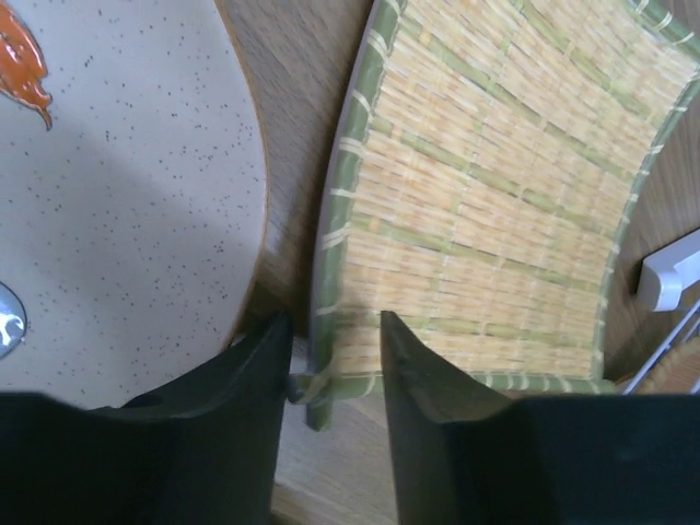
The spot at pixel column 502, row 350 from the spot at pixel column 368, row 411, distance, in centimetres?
8.0 cm

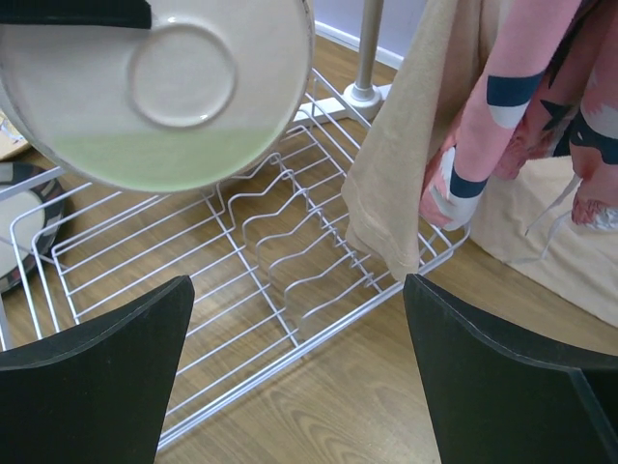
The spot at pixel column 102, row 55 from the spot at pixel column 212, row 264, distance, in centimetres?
28.4 cm

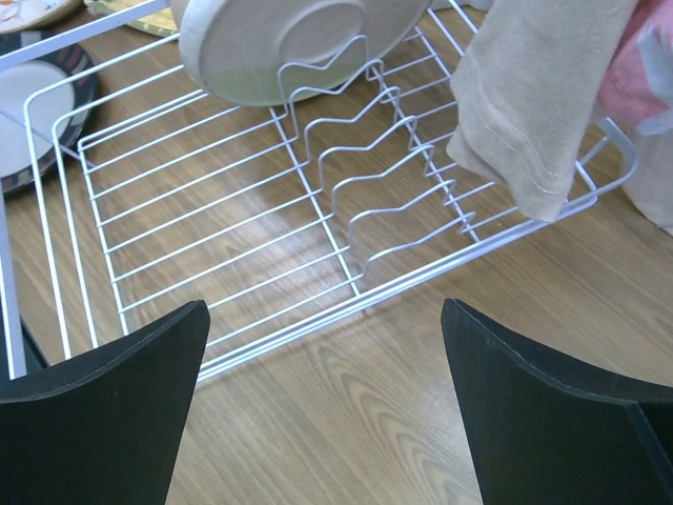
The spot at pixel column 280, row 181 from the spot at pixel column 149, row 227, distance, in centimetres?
13.3 cm

